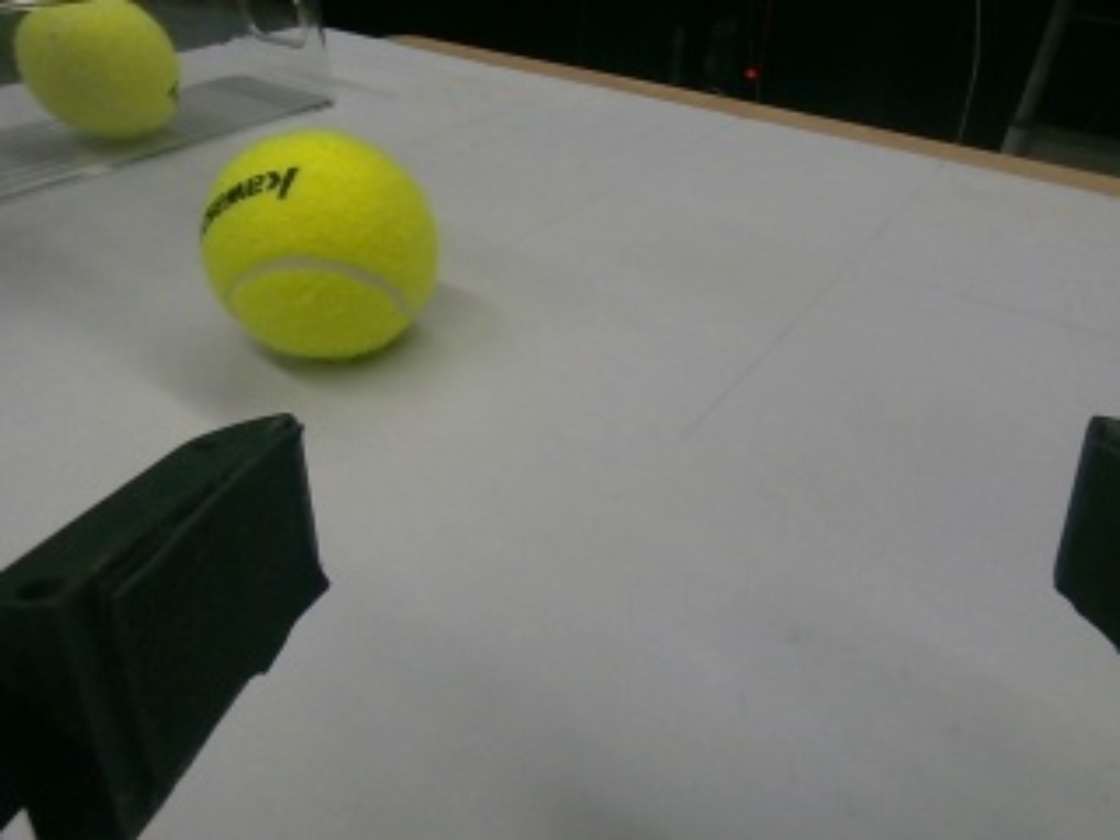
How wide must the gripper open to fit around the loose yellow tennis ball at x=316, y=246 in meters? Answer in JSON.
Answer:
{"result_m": 0.062}
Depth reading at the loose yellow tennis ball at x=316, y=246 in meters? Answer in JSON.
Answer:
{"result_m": 0.199}
